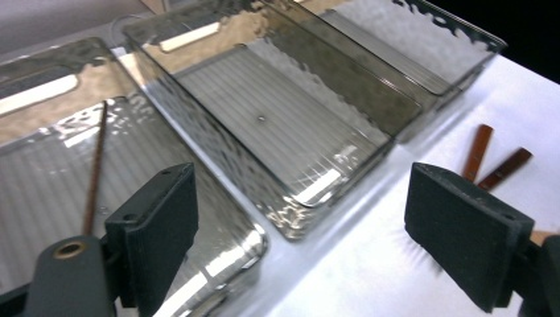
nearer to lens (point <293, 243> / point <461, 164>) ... point <293, 243>
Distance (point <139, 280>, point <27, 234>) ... 10 inches
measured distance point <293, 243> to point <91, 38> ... 10 inches
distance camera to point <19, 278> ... 8 inches
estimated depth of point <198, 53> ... 14 inches
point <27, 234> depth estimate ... 9 inches
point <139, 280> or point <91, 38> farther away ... point <91, 38>
